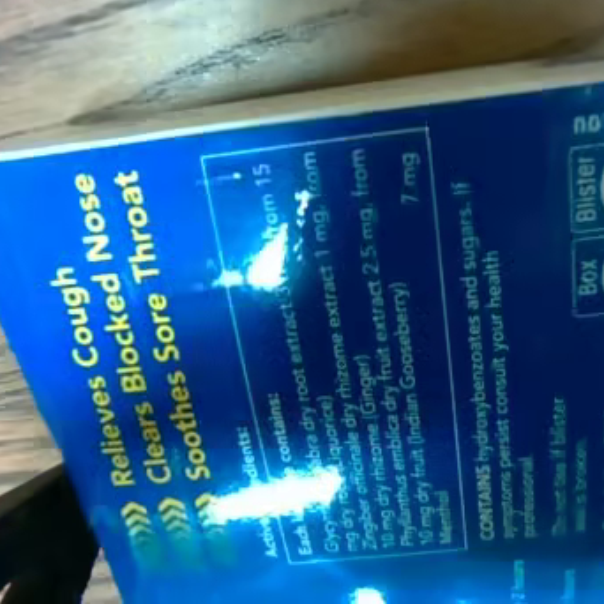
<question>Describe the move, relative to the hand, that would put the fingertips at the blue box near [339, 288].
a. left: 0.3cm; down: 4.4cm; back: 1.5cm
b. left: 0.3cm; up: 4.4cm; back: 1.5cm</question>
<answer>b.</answer>
